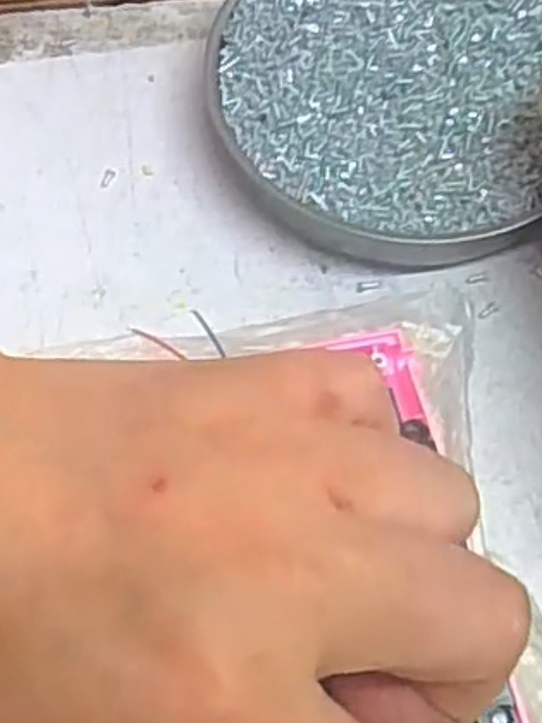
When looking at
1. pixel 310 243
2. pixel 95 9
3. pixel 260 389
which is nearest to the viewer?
pixel 260 389

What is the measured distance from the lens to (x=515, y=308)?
314mm

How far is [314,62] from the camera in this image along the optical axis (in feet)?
1.09

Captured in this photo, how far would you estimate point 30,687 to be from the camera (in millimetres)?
150

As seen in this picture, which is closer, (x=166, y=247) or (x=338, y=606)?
(x=338, y=606)

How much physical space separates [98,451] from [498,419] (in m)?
0.17

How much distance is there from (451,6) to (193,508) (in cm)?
24.9

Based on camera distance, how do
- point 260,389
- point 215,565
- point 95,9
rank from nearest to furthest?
point 215,565, point 260,389, point 95,9

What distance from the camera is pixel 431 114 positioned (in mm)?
327

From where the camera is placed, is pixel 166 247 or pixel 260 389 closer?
pixel 260 389

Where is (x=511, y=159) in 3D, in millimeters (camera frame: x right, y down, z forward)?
(77, -65, 314)

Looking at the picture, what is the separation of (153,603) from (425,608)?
1.85 inches

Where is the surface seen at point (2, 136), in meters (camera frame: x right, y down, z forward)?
(-0.097, -0.081, 0.339)

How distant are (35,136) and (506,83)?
0.17 meters

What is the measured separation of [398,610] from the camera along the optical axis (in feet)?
0.55

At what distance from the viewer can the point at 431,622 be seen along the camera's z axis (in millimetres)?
168

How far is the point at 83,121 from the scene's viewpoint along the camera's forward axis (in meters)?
0.34

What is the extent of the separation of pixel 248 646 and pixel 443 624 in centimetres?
3.4

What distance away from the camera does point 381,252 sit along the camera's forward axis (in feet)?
1.03

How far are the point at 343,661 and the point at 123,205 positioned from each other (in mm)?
202

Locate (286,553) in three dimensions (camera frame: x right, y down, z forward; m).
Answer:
(0.002, 0.031, 0.162)

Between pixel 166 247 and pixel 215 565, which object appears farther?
pixel 166 247

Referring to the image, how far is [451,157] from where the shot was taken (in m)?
0.32
